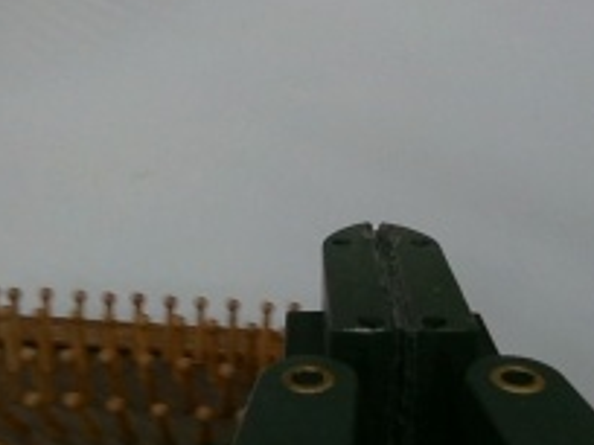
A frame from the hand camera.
**Give me the depth of pixel (452,190). I need it in m.**
Around 0.204 m.

**Please report the distance between the lens and pixel (77,33). I need it in m.**
Around 0.245 m.

**How far is pixel (531,207) from where the picture was taken (m)?**
Around 0.200 m.

**Say the depth of pixel (65,289). I need it in m.**
Around 0.181 m.

**What's the distance from my viewpoint to pixel (10,143) (m)?**
Around 0.212 m.

**Could you estimate how far pixel (231,228) is from the camera (m)?**
Around 0.194 m.

**What's the camera depth reading for pixel (184,257) (m)?**
Around 0.188 m.

